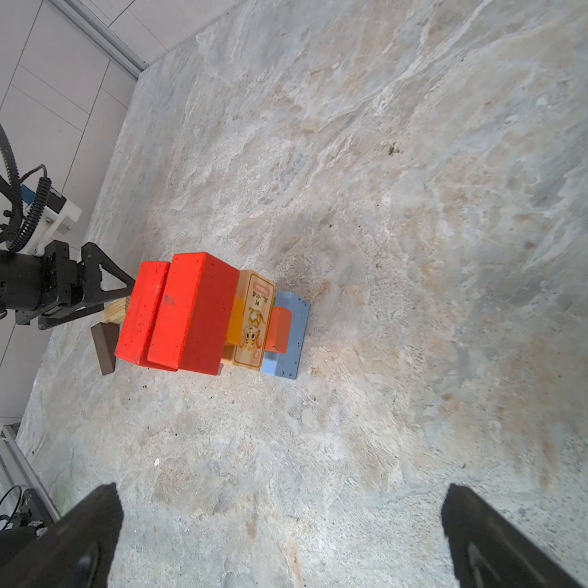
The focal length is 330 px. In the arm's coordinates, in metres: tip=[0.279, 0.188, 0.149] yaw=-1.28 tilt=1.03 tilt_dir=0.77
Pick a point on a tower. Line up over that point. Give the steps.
Tower: at (203, 315)
Where the gripper would land: (416, 482)
Gap right in the image ≈ -0.066 m
Gap up in the image ≈ 0.079 m
Image right, in the arm's axes = (cos(yaw), sin(yaw)) = (cos(-1.28), sin(-1.28)) = (0.287, -0.958)
Image up, in the arm's axes = (-sin(yaw), cos(yaw)) = (0.958, 0.287)
Move = gap right × image right + gap up × image up = -0.066 × (0.287, -0.958) + 0.079 × (0.958, 0.287) = (0.057, 0.086) m
New position = tip + move = (0.279, 0.188) + (0.057, 0.086) = (0.336, 0.274) m
Distance to move = √(0.057² + 0.086²) = 0.103 m
Lined up already (within 0.02 m)? 0.103 ≥ 0.02, so no
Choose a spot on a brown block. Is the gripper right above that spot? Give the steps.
Brown block: at (104, 348)
Where the gripper would land: (416, 482)
Gap right in the image ≈ -0.377 m
Gap up in the image ≈ 0.145 m
Image right, in the arm's axes = (cos(yaw), sin(yaw)) = (cos(-1.28), sin(-1.28)) = (0.287, -0.958)
Image up, in the arm's axes = (-sin(yaw), cos(yaw)) = (0.958, 0.287)
Move = gap right × image right + gap up × image up = -0.377 × (0.287, -0.958) + 0.145 × (0.958, 0.287) = (0.031, 0.403) m
New position = tip + move = (0.279, 0.188) + (0.031, 0.403) = (0.310, 0.591) m
Distance to move = √(0.031² + 0.403²) = 0.404 m
Lined up (within 0.02 m)? 0.404 ≥ 0.02, so no
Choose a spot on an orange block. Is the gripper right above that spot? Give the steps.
Orange block: at (281, 331)
Where the gripper would land: (416, 482)
Gap right in the image ≈ -0.066 m
Gap up in the image ≈ 0.091 m
Image right, in the arm's axes = (cos(yaw), sin(yaw)) = (cos(-1.28), sin(-1.28)) = (0.287, -0.958)
Image up, in the arm's axes = (-sin(yaw), cos(yaw)) = (0.958, 0.287)
Move = gap right × image right + gap up × image up = -0.066 × (0.287, -0.958) + 0.091 × (0.958, 0.287) = (0.068, 0.089) m
New position = tip + move = (0.279, 0.188) + (0.068, 0.089) = (0.347, 0.277) m
Distance to move = √(0.068² + 0.089²) = 0.112 m
Lined up (within 0.02 m)? 0.112 ≥ 0.02, so no
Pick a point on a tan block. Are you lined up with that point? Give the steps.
Tan block: at (254, 315)
Where the gripper would land: (416, 482)
Gap right in the image ≈ -0.072 m
Gap up in the image ≈ 0.096 m
Image right, in the arm's axes = (cos(yaw), sin(yaw)) = (cos(-1.28), sin(-1.28)) = (0.287, -0.958)
Image up, in the arm's axes = (-sin(yaw), cos(yaw)) = (0.958, 0.287)
Move = gap right × image right + gap up × image up = -0.072 × (0.287, -0.958) + 0.096 × (0.958, 0.287) = (0.071, 0.097) m
New position = tip + move = (0.279, 0.188) + (0.071, 0.097) = (0.350, 0.285) m
Distance to move = √(0.071² + 0.097²) = 0.120 m
Lined up (within 0.02 m)? 0.120 ≥ 0.02, so no
